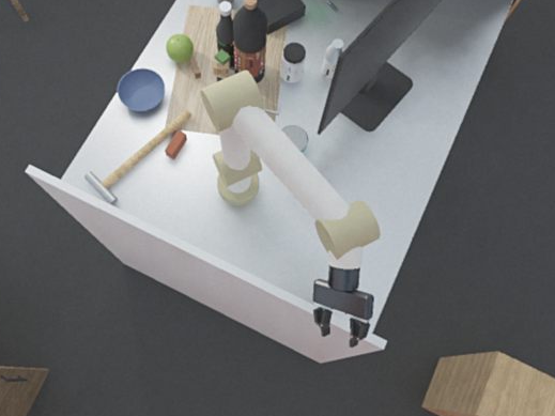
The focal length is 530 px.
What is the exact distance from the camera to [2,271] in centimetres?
226.2

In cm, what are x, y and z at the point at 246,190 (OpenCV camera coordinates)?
(-8.4, -4.6, 141.9)

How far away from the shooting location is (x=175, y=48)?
1.503 metres

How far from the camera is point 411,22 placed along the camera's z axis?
53.54 inches

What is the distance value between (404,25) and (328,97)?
1.008ft

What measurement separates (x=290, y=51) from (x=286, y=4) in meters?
0.218

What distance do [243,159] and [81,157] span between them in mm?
527

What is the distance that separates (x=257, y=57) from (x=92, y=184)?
56.2cm

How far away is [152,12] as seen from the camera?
2711mm

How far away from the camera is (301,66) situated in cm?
149.4

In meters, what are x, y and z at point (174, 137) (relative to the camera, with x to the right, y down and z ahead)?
(-0.284, -0.195, 1.453)

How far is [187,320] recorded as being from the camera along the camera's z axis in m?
2.242

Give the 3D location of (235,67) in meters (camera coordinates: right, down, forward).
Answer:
(-0.121, -0.400, 1.519)

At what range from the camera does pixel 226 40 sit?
4.744 ft

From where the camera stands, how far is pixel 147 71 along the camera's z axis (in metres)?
1.522

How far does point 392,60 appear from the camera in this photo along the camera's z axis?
1608 mm

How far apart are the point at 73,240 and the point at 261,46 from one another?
4.560 ft
